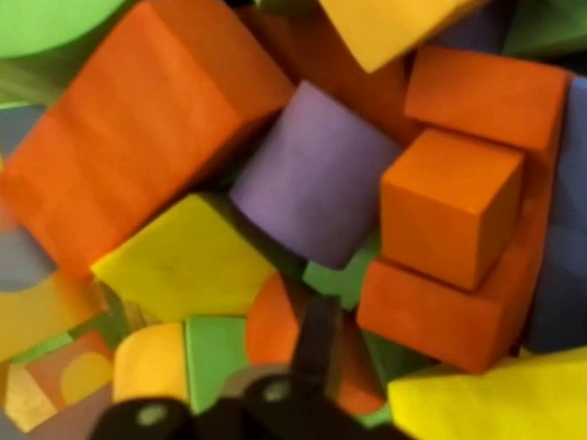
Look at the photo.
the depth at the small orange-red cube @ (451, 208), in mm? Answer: Around 147 mm.
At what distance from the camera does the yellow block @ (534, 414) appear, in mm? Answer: Its depth is about 150 mm.
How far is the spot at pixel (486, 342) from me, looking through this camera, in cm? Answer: I'd estimate 15.4 cm.
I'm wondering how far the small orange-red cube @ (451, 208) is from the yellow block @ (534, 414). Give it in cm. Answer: About 5.2 cm apart.
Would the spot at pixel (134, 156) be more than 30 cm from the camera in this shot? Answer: No.
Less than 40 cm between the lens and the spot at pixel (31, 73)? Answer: Yes.
